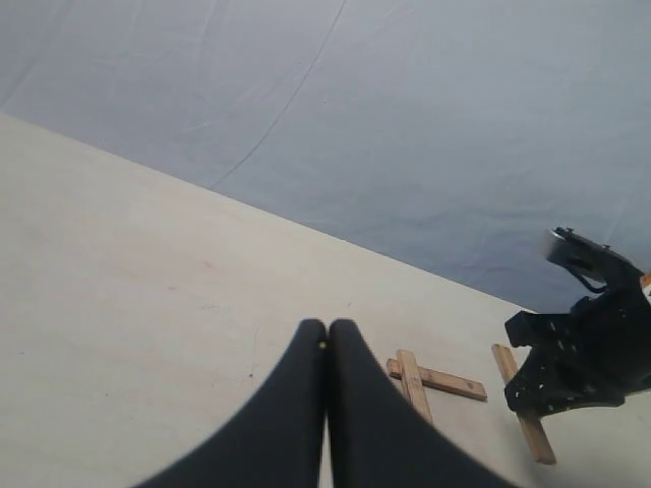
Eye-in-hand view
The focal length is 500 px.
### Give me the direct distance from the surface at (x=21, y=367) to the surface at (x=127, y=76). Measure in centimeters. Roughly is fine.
52 cm

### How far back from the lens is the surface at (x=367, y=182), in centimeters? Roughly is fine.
83 cm

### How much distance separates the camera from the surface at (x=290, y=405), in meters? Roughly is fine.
0.08 m

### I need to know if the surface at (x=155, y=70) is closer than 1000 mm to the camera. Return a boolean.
true

